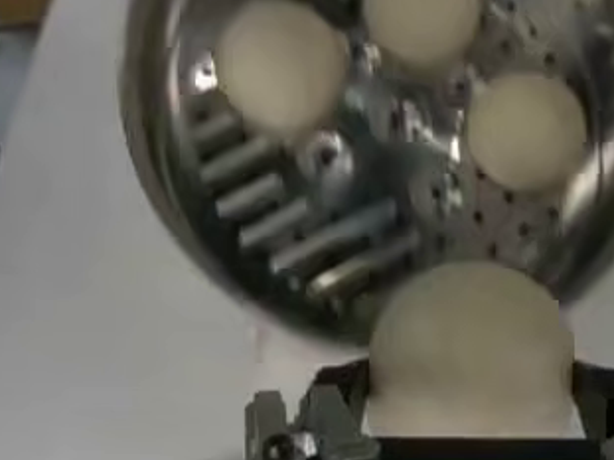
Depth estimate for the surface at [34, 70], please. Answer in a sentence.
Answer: The camera sees the surface at [34, 70] at a depth of 57.0 centimeters.
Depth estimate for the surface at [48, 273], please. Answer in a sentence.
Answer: The camera sees the surface at [48, 273] at a depth of 54.1 centimeters.
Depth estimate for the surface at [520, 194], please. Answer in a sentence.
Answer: The camera sees the surface at [520, 194] at a depth of 39.7 centimeters.
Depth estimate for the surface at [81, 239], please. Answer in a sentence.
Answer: The camera sees the surface at [81, 239] at a depth of 54.5 centimeters.
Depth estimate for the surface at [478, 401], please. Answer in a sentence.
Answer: The camera sees the surface at [478, 401] at a depth of 20.1 centimeters.
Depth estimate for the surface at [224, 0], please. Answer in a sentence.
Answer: The camera sees the surface at [224, 0] at a depth of 42.3 centimeters.
